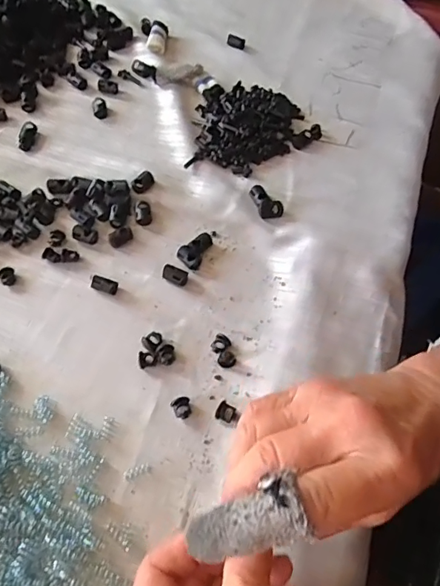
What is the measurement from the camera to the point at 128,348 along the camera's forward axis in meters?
0.330

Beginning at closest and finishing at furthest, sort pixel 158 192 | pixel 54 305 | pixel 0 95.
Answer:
pixel 54 305, pixel 158 192, pixel 0 95

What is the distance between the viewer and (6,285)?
0.350 metres

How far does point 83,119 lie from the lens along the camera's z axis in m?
0.445

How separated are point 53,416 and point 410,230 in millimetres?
312

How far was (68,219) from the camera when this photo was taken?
0.384 m

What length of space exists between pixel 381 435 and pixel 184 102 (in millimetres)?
376

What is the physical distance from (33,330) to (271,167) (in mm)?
246

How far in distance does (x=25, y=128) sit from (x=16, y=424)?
277mm

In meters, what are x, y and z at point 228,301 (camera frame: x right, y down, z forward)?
(0.006, 0.007, 0.355)

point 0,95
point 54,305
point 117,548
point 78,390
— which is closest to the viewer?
point 117,548

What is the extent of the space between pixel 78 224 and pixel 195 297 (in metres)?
0.119

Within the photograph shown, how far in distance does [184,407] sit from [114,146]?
0.847 feet

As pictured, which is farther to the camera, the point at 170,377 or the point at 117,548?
the point at 170,377

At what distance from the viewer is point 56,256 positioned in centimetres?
36.4

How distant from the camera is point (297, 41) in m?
0.509

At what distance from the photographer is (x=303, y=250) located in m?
0.368

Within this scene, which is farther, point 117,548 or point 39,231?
point 39,231

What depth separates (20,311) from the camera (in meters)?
0.342

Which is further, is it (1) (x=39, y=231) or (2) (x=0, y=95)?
(2) (x=0, y=95)

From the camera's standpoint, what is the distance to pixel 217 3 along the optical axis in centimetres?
54.5

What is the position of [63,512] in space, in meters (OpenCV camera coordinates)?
(-0.093, 0.131, 0.268)

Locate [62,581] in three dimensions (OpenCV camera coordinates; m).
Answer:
(-0.088, 0.161, 0.250)
